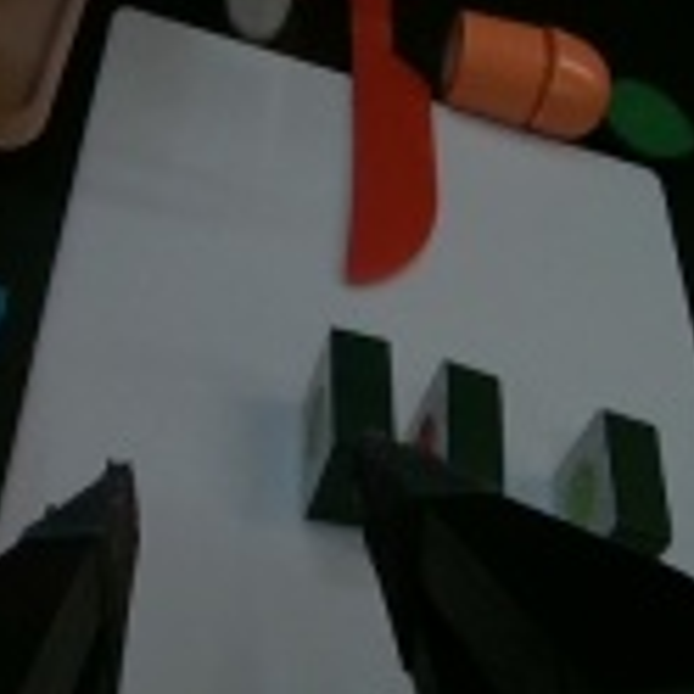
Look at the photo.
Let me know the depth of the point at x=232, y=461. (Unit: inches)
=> 11.7 inches.
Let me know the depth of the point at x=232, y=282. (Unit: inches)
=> 13.2 inches.
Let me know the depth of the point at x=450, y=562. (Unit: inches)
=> 4.2 inches.
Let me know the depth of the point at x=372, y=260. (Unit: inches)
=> 14.1 inches.
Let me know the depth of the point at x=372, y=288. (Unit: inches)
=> 14.0 inches.
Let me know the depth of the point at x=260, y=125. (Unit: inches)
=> 15.0 inches.
